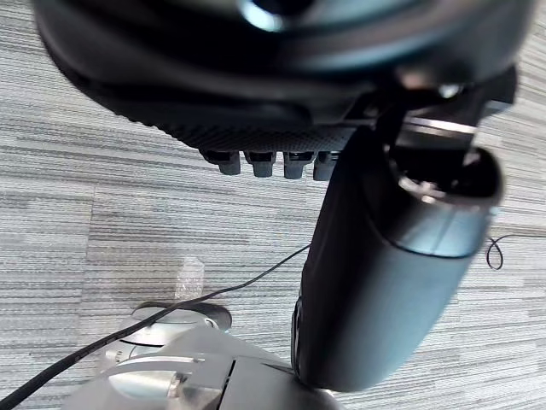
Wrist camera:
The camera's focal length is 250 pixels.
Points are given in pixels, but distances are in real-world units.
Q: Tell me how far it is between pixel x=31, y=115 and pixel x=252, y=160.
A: Approximately 678 millimeters
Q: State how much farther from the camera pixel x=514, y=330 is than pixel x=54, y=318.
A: Approximately 347 millimeters
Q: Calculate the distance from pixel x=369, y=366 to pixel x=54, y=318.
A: Approximately 656 millimeters
